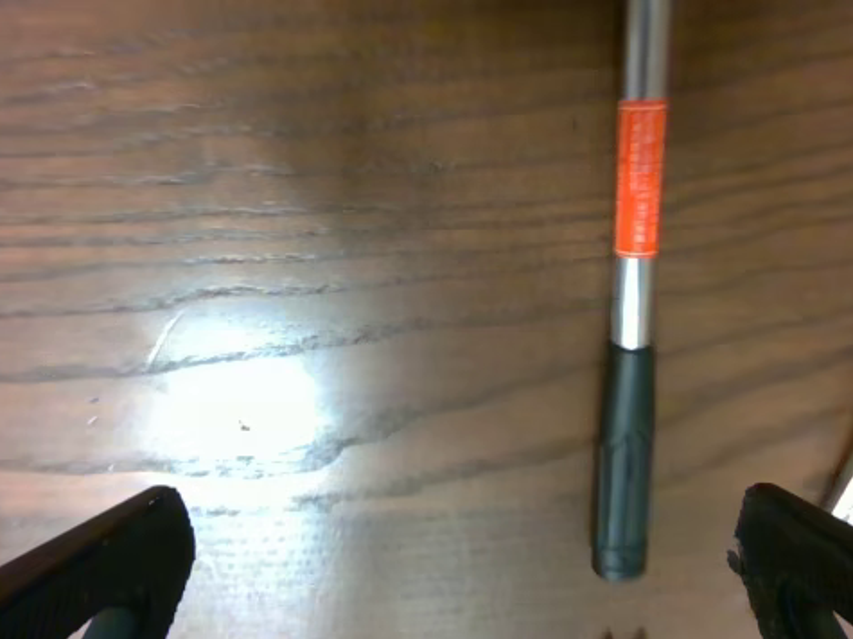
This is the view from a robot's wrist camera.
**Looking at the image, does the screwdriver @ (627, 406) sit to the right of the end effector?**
yep

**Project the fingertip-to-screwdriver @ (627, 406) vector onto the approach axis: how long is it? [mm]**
59 mm

